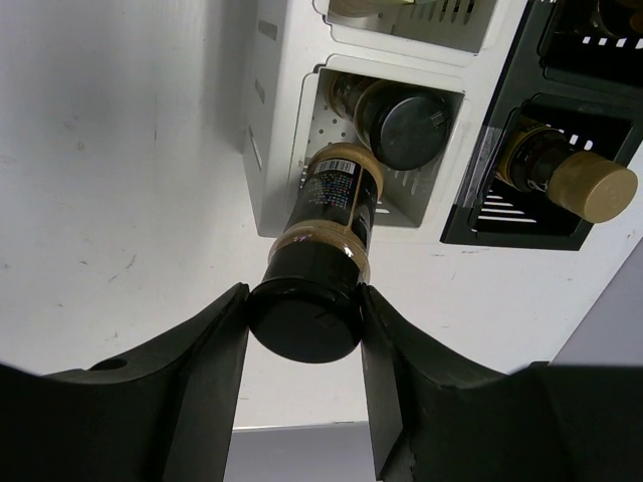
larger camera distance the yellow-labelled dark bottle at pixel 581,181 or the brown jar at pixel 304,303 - the yellow-labelled dark bottle
